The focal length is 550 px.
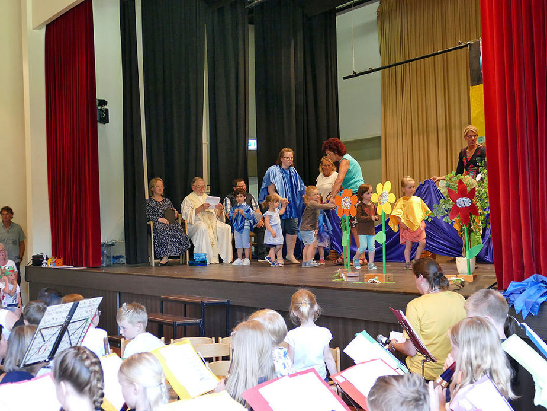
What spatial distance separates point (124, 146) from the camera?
8398 mm

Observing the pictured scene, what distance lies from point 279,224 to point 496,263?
3.87m

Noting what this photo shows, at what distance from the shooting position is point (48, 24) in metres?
8.94

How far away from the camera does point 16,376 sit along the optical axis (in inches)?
99.9

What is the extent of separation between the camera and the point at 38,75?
8992 mm

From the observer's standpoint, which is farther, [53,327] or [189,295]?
[189,295]

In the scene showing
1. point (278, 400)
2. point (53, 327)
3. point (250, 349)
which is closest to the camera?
point (278, 400)

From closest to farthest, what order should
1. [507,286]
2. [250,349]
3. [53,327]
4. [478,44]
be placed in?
1. [250,349]
2. [53,327]
3. [507,286]
4. [478,44]

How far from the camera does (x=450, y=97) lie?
10.3 metres

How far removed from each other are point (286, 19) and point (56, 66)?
3.98 m

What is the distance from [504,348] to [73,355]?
1595mm

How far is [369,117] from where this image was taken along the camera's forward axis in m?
11.8

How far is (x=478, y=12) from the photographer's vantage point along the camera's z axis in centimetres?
980

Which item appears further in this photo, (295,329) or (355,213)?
(355,213)

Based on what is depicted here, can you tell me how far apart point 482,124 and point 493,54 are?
4.81 m

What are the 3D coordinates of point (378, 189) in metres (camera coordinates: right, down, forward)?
(0.94, -0.14, 4.94)

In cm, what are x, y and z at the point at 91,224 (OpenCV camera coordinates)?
(-271, 28, 821)

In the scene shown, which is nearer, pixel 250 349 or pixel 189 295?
pixel 250 349

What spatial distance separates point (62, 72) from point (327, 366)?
7.20m

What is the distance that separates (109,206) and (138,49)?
2.68 meters

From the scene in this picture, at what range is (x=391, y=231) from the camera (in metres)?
7.61

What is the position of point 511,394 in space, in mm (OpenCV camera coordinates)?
(929, 734, 2150)

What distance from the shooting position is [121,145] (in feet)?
30.3
